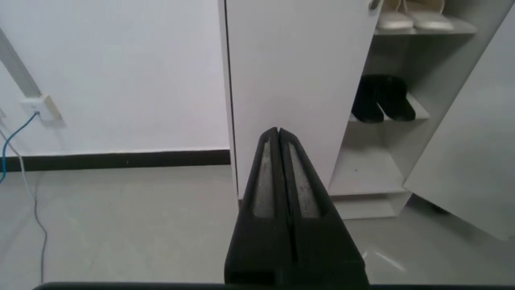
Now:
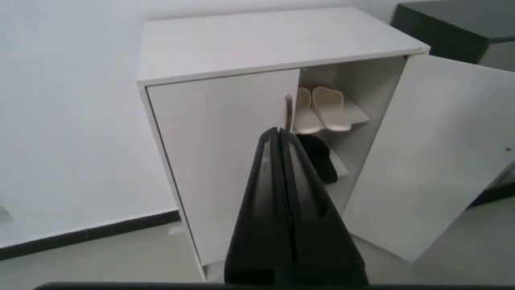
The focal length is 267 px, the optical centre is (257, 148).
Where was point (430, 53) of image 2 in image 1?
out of view
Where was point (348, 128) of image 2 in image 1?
[452, 28]
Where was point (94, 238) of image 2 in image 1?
[133, 166]
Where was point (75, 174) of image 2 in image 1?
[125, 82]
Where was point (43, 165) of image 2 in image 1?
[97, 64]
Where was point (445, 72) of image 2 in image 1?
out of view
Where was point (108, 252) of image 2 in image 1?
[144, 181]
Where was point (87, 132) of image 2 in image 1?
[143, 29]
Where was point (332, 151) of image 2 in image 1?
[409, 94]
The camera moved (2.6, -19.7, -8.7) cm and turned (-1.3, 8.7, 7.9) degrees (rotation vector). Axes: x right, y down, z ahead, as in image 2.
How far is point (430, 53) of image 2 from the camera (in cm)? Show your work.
Match in image 1: out of view, so can't triangulate
Depth ≈ 55.6 cm
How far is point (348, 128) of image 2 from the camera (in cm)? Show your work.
Match in image 1: (452, 28)
Lens distortion: small
Corrected for the turn = (452, 28) rotated by (1.3, -8.7, -7.9) degrees = (381, 10)
Disparity in y = 10 - 128 = -118 px
Pixels from centre = 10 - 148 = -138 px
Depth = (focal length × move down - pixels from centre × move ahead) / disparity = (267 × (-19.7) - (-138) × (-8.7)) / (-118) = (-5259.9 - 1200.6) / (-118) = -6460.5 / (-118) = 54.8 cm
